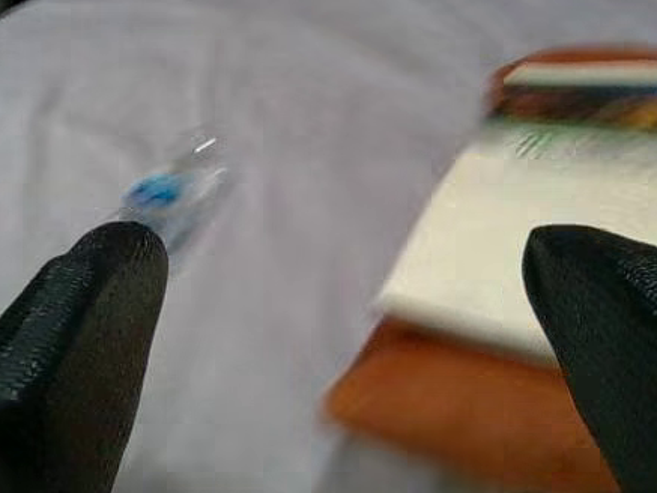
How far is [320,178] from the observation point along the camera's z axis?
54.6cm

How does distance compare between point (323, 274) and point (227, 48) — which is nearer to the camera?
point (323, 274)

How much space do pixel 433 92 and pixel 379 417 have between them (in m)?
0.471

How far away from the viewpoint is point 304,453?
1.187 ft

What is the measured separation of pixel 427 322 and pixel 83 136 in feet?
1.661

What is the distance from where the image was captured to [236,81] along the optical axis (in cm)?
69.0

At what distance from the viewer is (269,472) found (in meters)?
0.359

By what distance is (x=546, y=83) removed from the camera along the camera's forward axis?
0.408m

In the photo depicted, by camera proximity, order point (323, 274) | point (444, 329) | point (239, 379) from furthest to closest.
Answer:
point (323, 274)
point (239, 379)
point (444, 329)

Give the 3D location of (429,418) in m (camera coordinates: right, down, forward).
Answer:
(0.037, 0.064, 0.234)

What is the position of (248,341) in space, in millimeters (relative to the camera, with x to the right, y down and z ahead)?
(-54, 64, 420)

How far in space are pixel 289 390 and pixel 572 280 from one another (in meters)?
0.319

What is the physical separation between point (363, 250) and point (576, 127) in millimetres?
185

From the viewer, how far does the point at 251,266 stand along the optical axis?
1.544 feet

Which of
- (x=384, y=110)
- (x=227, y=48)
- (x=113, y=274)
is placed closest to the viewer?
(x=113, y=274)

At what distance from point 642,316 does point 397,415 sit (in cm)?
17.7

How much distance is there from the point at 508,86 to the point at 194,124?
1.111 feet

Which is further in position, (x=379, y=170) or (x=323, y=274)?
(x=379, y=170)

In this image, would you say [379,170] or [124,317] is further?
[379,170]

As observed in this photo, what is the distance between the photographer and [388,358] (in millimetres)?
253

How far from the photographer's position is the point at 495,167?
1.054 ft

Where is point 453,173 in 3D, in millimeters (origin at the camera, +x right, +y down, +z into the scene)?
(65, -38, 319)

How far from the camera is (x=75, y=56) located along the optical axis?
786 mm
